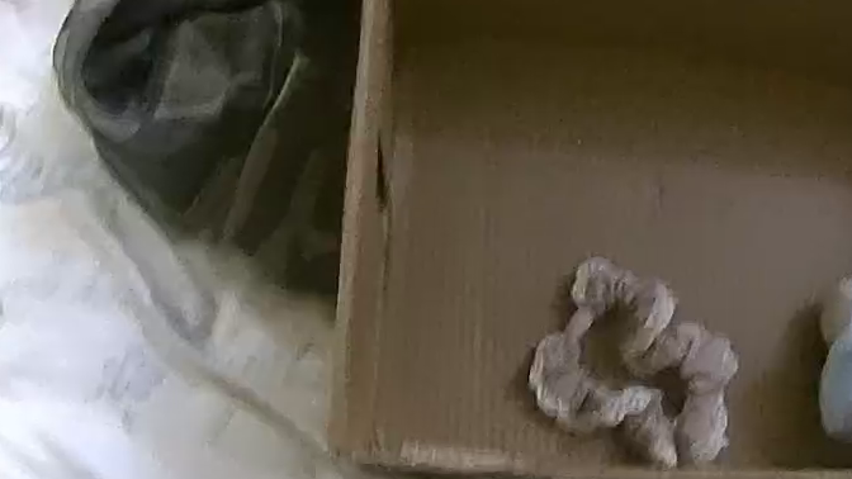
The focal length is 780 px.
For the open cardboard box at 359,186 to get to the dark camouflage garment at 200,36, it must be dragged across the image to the left.
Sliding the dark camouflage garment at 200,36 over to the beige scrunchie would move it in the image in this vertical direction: down.
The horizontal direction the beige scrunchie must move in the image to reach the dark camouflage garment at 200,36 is left.
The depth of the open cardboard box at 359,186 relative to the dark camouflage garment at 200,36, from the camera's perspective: closer.
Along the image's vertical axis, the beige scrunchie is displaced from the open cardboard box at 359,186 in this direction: down.
